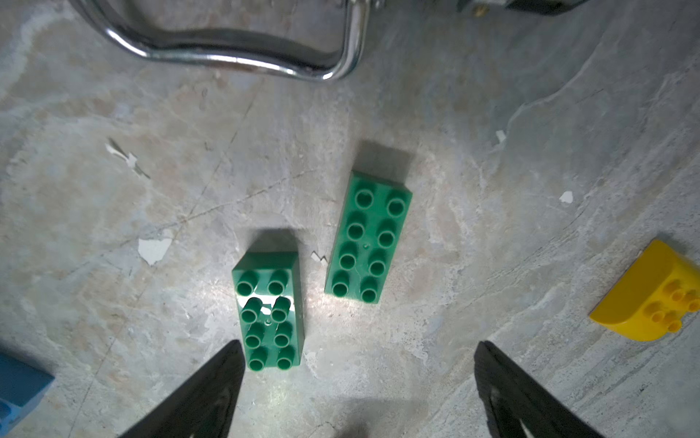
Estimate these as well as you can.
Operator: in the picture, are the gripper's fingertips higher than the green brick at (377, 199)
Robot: No.
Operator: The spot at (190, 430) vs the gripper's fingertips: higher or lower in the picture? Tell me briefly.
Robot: The spot at (190, 430) is lower in the picture.
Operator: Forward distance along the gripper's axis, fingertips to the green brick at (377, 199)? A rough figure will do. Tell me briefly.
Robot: Approximately 5 centimeters.
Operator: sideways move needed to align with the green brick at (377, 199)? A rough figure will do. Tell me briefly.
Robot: Approximately 1 centimeter right.
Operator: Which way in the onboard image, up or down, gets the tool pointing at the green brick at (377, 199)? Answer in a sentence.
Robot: That's a move up.
